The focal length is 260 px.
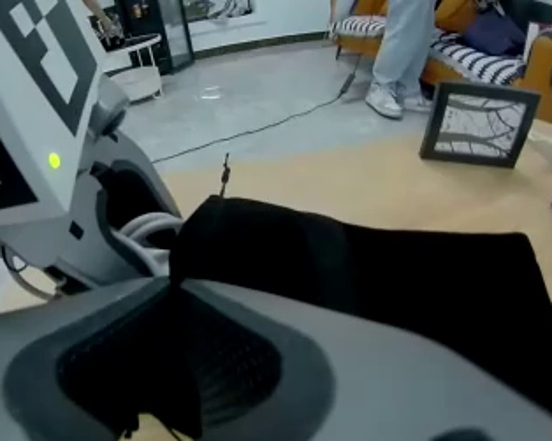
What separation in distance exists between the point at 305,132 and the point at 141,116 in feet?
3.468

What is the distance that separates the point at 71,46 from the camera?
0.195 feet

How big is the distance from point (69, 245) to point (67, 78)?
2.61 inches

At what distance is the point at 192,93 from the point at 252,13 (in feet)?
4.603

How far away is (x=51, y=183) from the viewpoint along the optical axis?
0.050 m

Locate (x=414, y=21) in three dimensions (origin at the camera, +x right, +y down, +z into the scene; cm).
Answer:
(72.2, -85.5, 104.9)

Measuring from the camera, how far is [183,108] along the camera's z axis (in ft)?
5.050

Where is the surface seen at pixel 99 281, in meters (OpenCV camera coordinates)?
(-0.075, 0.031, 0.102)

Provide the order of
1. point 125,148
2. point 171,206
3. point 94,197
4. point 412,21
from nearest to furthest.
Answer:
1. point 94,197
2. point 125,148
3. point 171,206
4. point 412,21

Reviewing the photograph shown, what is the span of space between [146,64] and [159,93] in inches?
14.88

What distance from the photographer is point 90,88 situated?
7.4 cm

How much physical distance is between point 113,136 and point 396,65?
1489 mm

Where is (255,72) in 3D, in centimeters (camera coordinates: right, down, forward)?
(-10.7, -117.7, 195.2)

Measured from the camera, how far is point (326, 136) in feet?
4.104

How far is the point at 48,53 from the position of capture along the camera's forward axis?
47 millimetres

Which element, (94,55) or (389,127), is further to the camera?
(389,127)

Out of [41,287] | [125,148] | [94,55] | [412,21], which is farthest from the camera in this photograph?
[412,21]

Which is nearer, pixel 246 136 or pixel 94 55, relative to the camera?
pixel 94 55

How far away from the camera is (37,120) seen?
4.5 cm

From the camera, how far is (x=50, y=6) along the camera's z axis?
45mm

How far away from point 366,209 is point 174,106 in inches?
64.38

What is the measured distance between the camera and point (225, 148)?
3.946 feet

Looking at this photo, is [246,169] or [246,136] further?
[246,136]
